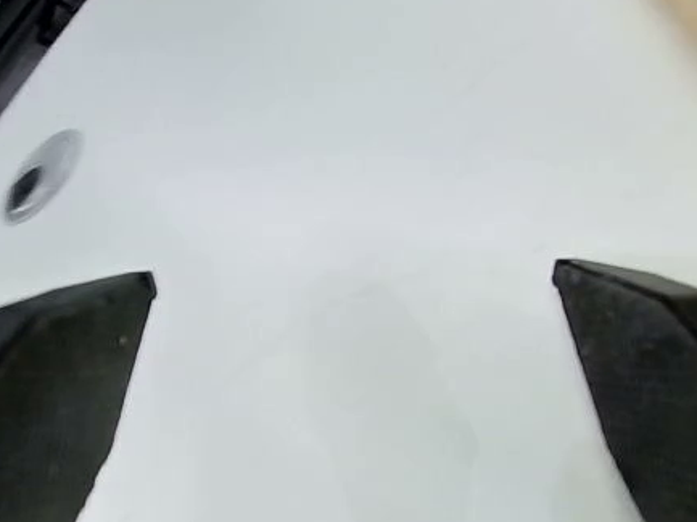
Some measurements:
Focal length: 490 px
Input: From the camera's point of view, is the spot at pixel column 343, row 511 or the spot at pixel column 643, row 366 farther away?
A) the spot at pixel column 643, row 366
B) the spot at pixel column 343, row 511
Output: B
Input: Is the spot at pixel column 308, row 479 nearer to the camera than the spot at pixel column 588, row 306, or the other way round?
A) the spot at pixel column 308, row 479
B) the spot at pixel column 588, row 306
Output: B
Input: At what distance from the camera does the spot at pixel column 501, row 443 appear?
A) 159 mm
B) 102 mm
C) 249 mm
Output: B
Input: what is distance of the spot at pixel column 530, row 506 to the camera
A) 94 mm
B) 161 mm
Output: A
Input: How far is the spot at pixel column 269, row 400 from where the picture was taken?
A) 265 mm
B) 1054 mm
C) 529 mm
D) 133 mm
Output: D
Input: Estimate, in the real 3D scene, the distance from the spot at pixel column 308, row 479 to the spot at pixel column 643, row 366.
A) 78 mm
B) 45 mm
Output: A
